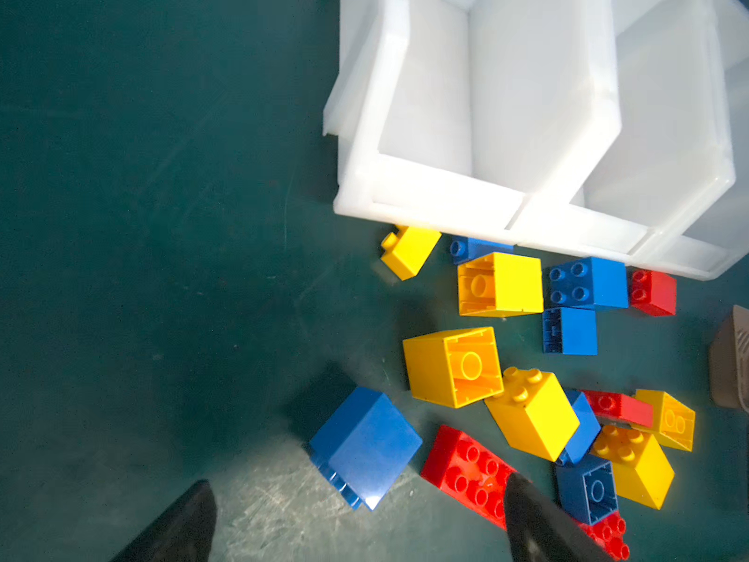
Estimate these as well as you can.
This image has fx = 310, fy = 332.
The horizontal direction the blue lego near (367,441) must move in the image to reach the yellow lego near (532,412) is right.
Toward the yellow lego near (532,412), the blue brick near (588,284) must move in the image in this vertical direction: down.
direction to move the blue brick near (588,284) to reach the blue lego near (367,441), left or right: left
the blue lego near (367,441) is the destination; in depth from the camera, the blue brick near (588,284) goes closer
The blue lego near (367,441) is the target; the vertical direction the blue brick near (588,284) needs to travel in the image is down.
